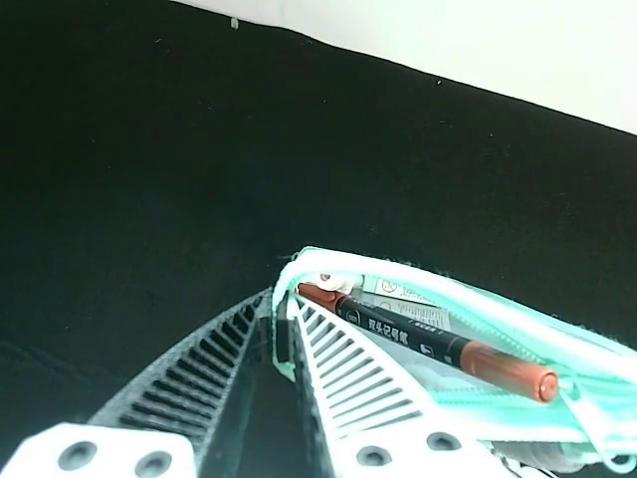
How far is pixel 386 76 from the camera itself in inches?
11.69

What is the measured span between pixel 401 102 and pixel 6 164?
0.24m

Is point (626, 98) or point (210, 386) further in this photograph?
point (626, 98)

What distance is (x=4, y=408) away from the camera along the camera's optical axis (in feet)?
0.81

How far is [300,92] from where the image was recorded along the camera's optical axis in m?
0.29

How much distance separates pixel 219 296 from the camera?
26.9 cm

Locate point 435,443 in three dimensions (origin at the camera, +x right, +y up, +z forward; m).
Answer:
(0.022, -0.038, 0.084)

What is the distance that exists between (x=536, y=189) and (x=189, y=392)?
270mm

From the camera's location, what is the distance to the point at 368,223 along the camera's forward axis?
284 mm

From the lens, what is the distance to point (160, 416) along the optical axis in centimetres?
9.0

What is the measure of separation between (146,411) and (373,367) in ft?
0.16

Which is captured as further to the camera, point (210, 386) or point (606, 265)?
point (606, 265)

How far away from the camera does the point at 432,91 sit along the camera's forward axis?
300 millimetres

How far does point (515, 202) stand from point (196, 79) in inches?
8.64

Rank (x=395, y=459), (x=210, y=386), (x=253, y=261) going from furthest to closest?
(x=253, y=261)
(x=210, y=386)
(x=395, y=459)

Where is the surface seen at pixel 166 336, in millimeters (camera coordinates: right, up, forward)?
(-89, -56, 263)

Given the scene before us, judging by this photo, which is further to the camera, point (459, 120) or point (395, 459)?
point (459, 120)

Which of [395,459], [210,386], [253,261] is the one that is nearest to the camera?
[395,459]

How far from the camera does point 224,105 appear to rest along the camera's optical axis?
28.6 cm

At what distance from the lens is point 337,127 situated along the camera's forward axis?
0.944ft

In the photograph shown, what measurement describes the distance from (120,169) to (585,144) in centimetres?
30.2

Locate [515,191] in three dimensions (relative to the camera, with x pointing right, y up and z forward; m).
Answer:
(0.128, 0.032, 0.295)

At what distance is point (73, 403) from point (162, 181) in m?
0.14
